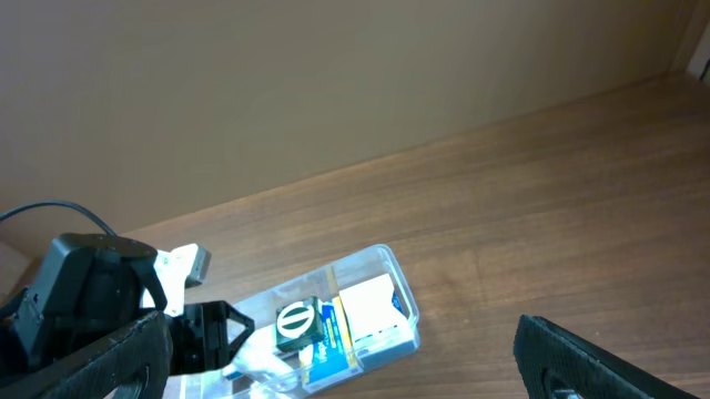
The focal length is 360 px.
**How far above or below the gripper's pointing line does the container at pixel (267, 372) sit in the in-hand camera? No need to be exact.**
332 mm down

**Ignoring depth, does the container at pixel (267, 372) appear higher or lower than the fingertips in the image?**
lower

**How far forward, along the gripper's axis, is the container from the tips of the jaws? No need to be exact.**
259 mm

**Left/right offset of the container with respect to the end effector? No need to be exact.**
111 mm left

